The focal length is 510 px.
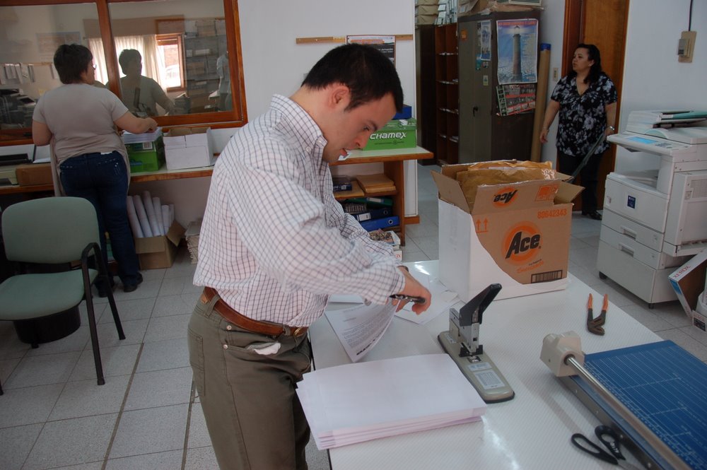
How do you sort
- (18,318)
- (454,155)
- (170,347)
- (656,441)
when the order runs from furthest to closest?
(454,155)
(170,347)
(18,318)
(656,441)

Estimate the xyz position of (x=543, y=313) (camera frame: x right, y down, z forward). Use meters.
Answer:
(0.55, 0.23, 1.49)

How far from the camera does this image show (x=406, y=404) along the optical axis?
1.07 m

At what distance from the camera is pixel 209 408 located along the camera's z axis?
1.32 meters

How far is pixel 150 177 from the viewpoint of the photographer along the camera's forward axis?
12.2 ft

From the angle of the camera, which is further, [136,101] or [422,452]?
[136,101]

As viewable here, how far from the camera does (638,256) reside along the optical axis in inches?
123

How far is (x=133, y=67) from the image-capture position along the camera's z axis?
405 centimetres

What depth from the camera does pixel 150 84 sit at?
13.5 ft

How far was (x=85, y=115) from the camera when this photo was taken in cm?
321

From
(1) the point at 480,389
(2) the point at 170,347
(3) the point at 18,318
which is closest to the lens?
(1) the point at 480,389

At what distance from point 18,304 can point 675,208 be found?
346cm

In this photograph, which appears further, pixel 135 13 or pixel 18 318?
pixel 135 13

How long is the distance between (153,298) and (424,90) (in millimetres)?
5269

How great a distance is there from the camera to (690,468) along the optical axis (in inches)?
33.6

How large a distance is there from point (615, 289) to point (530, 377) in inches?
100.0

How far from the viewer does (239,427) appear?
1.28 metres

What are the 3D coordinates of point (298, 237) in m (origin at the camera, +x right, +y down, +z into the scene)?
(-0.10, 0.00, 0.90)

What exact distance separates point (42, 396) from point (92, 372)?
25 centimetres

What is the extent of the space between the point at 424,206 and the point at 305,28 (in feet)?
7.03

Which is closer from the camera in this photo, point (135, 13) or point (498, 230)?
point (498, 230)

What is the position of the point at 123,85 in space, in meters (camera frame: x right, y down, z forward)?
(-1.84, -1.19, 4.09)

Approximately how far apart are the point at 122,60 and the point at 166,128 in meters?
0.61
